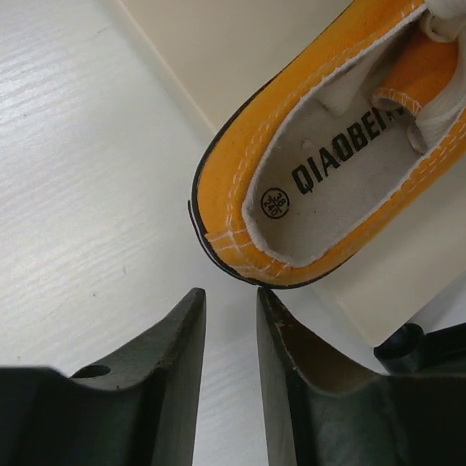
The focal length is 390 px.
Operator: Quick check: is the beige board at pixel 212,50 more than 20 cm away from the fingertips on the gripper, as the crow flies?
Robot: no
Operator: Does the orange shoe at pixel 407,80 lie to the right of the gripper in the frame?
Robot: yes
